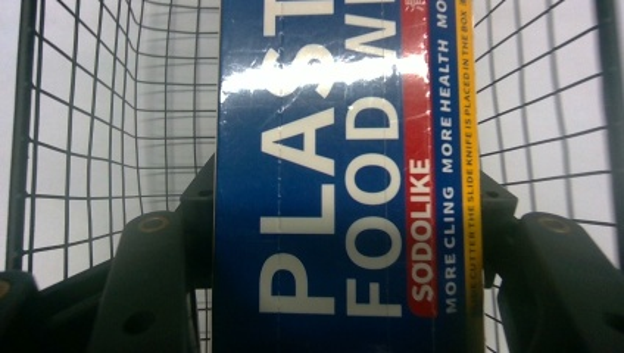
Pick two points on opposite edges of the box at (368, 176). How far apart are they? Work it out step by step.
Actual size ~ 5.8 cm
Edges: (217, 176), (479, 176)
Size in the image = 479 - 217 = 262 px
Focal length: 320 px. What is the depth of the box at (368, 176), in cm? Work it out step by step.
Distance = focal length * actual size / size in the image = 320 * 5.8 / 262 = 7.1 cm
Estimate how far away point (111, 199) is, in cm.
14.6
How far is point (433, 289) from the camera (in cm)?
6.7
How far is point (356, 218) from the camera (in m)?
0.069
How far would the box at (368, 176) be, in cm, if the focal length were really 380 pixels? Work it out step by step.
Distance = focal length * actual size / size in the image = 380 * 5.8 / 262 = 8.4 cm
